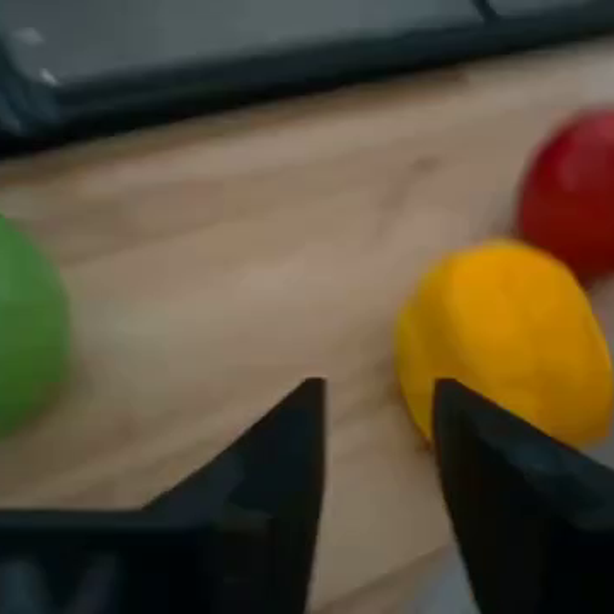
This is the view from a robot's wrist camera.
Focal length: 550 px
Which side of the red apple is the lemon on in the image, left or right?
left
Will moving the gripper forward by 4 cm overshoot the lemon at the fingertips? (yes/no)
no
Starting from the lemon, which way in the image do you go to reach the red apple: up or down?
up
